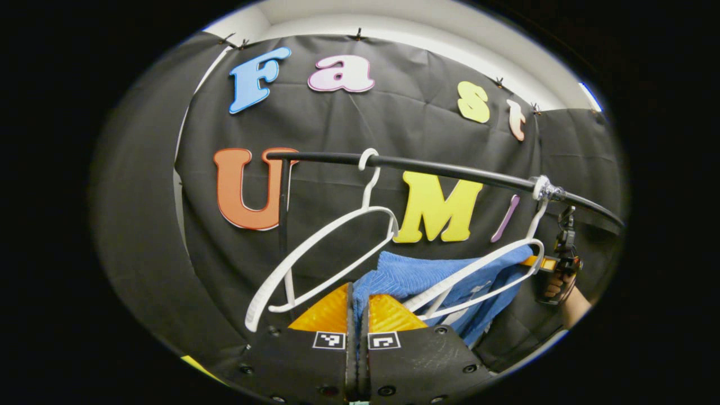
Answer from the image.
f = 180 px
> How far apart, point to point, are the spot at pixel (374, 145) and the black horizontal clothes rail at (450, 169)? Tell me briefly.
38.4 cm
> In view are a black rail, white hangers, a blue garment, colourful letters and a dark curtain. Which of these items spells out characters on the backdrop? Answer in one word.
Letters
> At what distance from the camera does the blue knitted garment at (416, 278) appear? Answer in a sentence.
The depth is 13.6 cm.
> Which of these two is further from the camera: the black horizontal clothes rail at (450, 169), the spot at pixel (486, 247)? Tell me briefly.
Probably the spot at pixel (486, 247).
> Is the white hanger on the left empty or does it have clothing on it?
The hanger on the left is empty.
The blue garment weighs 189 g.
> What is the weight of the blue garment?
189 g
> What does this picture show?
A gripper faces a black clothes rail with white hangers and a blue garment, in front of a dark backdrop decorated with colourful letters.
> how far away is the blue knitted garment at (416, 278) from the spot at pixel (486, 247)
Tell me briefly.
About 76.9 cm.
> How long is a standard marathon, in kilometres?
A standard marathon is about 42.2 kilometres long.
